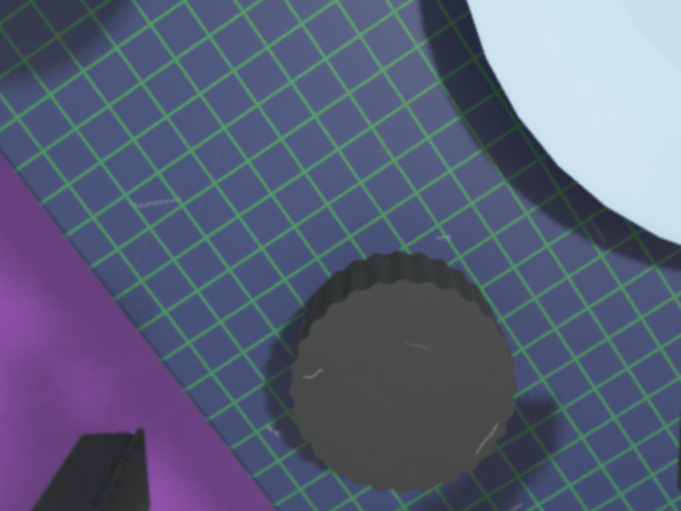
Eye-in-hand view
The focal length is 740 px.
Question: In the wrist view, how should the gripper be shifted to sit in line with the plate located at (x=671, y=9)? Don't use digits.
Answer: right: six centimetres, up: nine centimetres

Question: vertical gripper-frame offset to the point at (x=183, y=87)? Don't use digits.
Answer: up: seven centimetres

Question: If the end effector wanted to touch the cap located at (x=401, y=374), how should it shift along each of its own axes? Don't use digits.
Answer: left: zero centimetres, up: zero centimetres, forward: three centimetres

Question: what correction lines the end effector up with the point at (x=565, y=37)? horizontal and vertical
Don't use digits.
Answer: right: four centimetres, up: eight centimetres

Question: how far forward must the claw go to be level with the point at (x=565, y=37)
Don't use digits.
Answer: four centimetres

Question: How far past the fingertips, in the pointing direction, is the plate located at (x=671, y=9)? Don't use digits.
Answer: five centimetres

